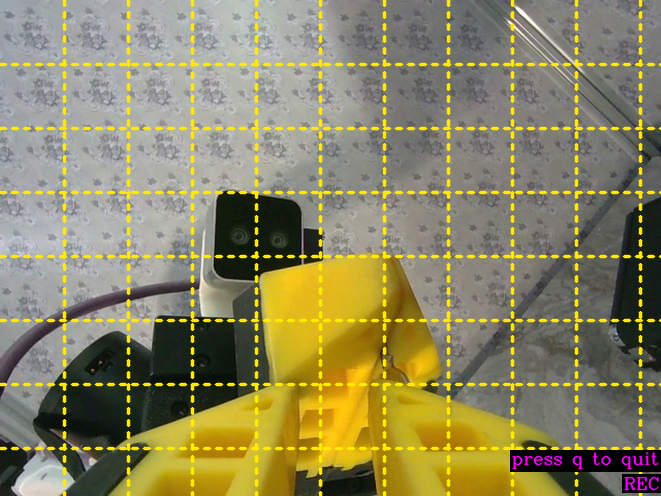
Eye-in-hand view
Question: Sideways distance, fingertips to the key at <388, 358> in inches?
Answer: Right: 0.5 inches.

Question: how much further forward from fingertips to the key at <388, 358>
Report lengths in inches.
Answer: Approx. 0.4 inches.

